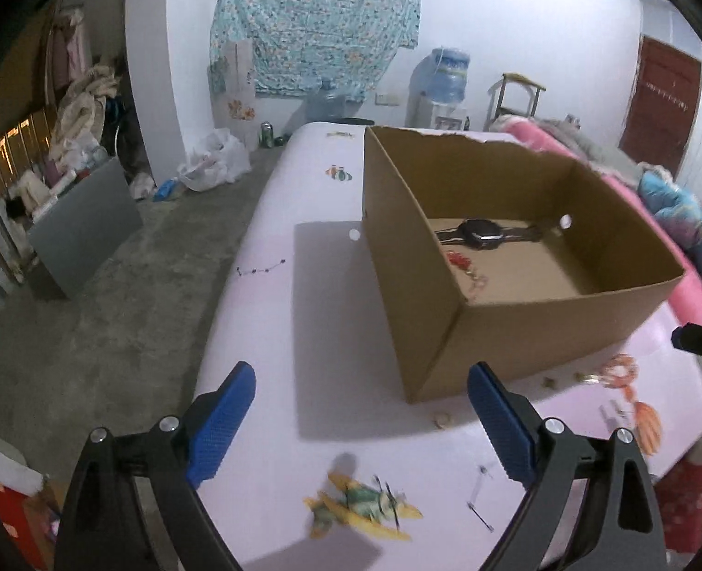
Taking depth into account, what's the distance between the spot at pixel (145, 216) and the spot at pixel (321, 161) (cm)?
127.9

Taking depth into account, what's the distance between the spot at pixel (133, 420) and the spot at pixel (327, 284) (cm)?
75.6

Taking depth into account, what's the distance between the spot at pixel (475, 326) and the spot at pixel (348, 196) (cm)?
28.9

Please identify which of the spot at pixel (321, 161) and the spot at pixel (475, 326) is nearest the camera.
spot at pixel (475, 326)

